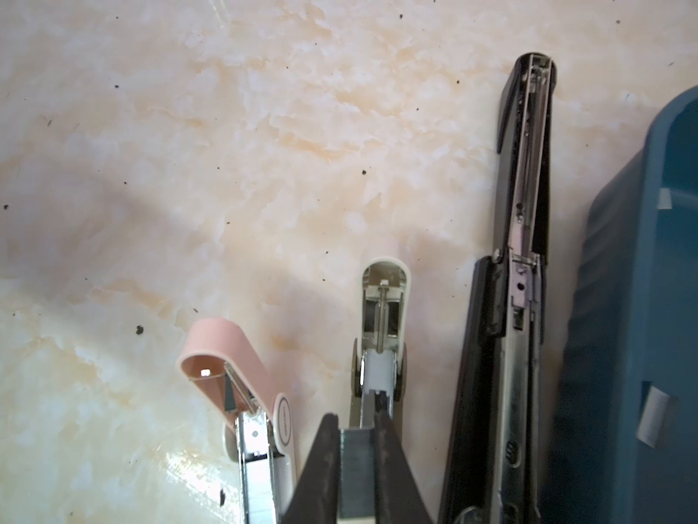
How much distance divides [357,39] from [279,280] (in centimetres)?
20.7

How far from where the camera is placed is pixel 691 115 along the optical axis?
13.8 cm

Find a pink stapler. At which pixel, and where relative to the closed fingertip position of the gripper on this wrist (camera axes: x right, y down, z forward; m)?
(227, 358), offset (-0.045, -0.017, 0.015)

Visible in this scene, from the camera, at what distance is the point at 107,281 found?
198 millimetres

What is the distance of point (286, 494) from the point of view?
0.462 ft

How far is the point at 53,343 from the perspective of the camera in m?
0.19

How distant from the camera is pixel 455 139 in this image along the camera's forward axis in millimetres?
211

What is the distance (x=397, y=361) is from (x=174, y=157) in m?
0.21

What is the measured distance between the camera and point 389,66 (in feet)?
0.79

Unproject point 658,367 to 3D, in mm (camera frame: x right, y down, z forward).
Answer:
(159, 51, 147)

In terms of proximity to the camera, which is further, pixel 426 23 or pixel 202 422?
pixel 426 23

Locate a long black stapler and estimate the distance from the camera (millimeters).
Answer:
[522,227], 157 millimeters

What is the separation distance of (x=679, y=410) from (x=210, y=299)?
10.19 inches

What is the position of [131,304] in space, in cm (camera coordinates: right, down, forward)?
(-14.0, 2.5, 19.1)

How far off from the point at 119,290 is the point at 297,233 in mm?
122

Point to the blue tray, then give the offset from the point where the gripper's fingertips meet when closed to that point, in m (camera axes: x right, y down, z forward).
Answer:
[617,318], offset (0.102, -0.031, 0.016)

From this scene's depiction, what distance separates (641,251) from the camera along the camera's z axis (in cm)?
11.0

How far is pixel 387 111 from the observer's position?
8.85 inches

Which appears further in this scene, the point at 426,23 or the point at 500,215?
the point at 426,23

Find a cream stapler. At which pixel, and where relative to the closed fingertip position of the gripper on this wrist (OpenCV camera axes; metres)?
(383, 295), offset (0.014, -0.037, 0.030)
